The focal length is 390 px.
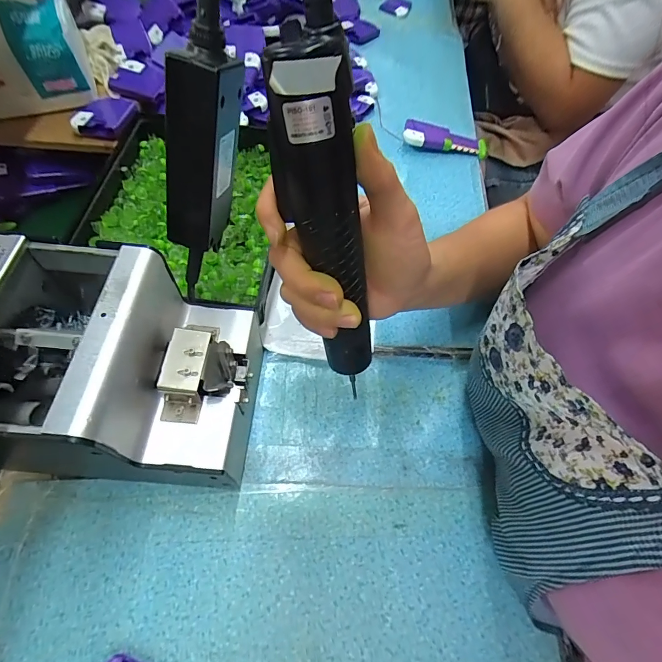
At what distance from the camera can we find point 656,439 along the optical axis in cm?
17.3

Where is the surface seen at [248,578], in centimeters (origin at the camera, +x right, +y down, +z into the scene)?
(-6.1, 18.4, 29.3)

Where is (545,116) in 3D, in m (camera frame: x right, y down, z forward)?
(0.388, -0.389, 0.710)

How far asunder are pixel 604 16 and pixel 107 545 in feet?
2.776

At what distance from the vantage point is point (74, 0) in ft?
1.597

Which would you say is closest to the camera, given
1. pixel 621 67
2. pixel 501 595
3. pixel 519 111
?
pixel 501 595

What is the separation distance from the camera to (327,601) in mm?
290

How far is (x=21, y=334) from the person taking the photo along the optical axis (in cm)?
23.0

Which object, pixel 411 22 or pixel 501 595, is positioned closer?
pixel 501 595

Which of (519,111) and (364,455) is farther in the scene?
(519,111)

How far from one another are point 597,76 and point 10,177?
0.810 metres

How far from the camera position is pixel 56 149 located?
418mm

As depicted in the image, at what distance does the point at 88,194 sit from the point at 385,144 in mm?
375

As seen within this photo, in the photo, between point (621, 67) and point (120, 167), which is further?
point (621, 67)

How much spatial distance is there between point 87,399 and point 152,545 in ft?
0.525

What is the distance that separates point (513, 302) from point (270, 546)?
0.819 ft

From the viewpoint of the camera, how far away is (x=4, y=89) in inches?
15.36

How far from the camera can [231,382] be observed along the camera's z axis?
0.286m

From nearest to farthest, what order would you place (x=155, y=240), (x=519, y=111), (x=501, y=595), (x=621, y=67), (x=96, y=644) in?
(x=96, y=644), (x=501, y=595), (x=155, y=240), (x=621, y=67), (x=519, y=111)

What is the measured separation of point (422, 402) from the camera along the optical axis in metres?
0.369

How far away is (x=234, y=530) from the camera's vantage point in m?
0.308

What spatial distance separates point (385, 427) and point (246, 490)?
130 mm

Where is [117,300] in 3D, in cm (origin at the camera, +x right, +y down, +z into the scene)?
(-12.4, -1.8, 23.0)
